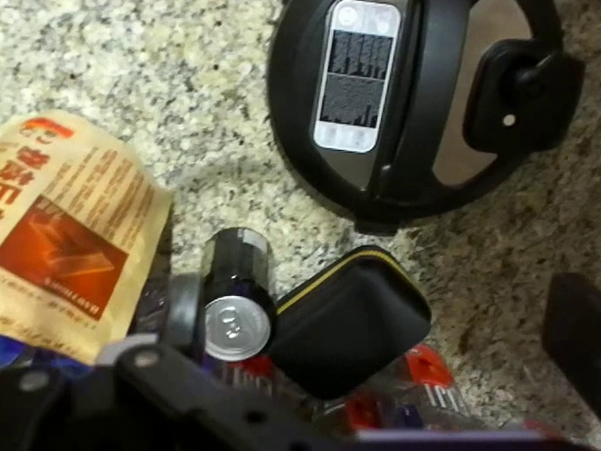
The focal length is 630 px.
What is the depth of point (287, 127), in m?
0.486
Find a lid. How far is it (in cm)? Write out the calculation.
Location: (423, 78)
Edges: (274, 136), (554, 3)
Size in pixels = sqrt((554 - 274)^2 + (136 - 3)^2) = 310 px
Physical size: about 22.0 cm
Distance = focal length * physical size / size in pixels = 630 * 22.0 / 310 = 44.7 cm
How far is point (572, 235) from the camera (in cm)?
56.4
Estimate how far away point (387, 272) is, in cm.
54.5
